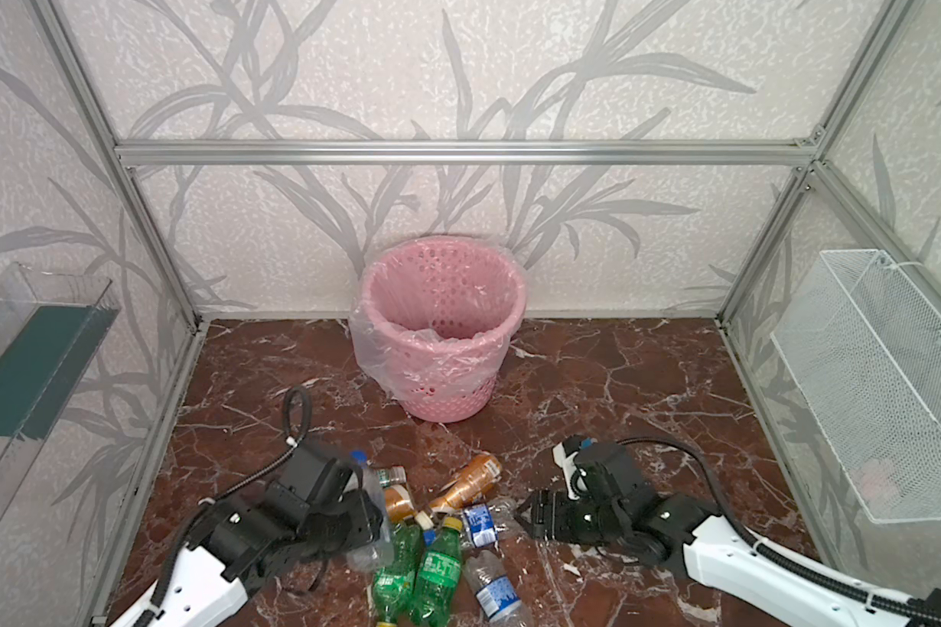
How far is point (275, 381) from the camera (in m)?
1.134
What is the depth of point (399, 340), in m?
0.853
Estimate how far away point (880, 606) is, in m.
0.452
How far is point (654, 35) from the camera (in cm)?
85.8
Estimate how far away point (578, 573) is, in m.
0.880
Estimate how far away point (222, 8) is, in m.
0.818
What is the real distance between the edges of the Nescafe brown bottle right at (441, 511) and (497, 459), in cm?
12.6
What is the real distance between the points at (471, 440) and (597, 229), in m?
0.492
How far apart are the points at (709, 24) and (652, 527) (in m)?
0.747
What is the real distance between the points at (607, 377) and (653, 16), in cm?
62.3
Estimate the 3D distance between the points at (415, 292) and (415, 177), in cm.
21.0
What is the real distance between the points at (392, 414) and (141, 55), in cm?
71.2
